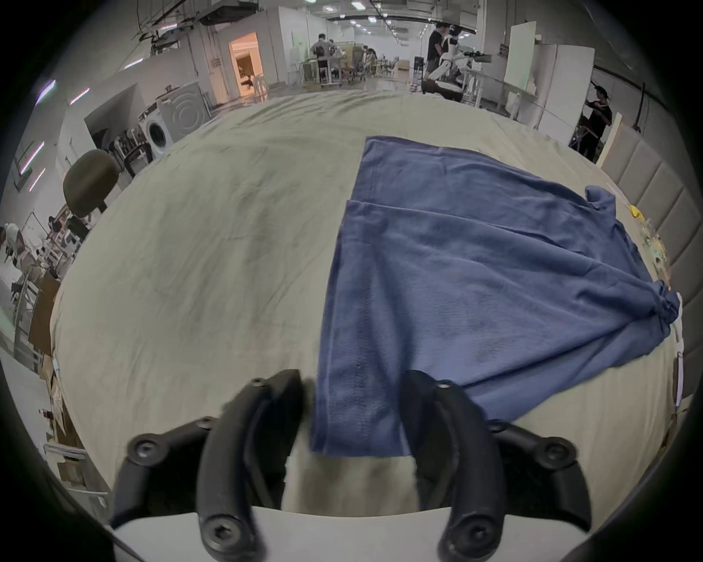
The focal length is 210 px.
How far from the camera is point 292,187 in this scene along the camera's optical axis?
0.198 meters

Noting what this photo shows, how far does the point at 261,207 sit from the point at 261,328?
0.406 ft

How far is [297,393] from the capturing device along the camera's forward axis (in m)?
0.102

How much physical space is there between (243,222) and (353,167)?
13.3cm

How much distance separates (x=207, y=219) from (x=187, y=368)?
0.510 ft

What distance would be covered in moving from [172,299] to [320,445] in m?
0.165

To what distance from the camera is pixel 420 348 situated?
0.113 meters

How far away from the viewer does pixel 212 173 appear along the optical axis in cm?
24.5

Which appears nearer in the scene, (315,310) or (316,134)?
(315,310)

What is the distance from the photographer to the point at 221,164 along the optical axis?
10.14 inches

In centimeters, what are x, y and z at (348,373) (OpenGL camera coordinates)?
(-0.2, -5.0, -10.6)

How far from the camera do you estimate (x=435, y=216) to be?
155 mm

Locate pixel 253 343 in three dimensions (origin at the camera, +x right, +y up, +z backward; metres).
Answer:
(-0.062, -0.039, -0.118)

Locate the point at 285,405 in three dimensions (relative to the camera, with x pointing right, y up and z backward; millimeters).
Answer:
(-32, -59, -86)

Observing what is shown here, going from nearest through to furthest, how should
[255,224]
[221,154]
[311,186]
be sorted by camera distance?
[255,224]
[311,186]
[221,154]

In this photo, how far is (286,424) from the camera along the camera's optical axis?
0.274 feet

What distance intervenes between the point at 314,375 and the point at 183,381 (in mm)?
98

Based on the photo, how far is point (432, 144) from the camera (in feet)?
0.828

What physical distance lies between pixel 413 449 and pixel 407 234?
0.456 ft

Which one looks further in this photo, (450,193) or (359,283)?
(450,193)

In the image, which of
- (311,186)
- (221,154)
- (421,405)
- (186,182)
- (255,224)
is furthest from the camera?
(221,154)

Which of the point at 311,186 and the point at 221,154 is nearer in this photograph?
the point at 311,186

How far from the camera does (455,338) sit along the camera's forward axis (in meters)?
0.111
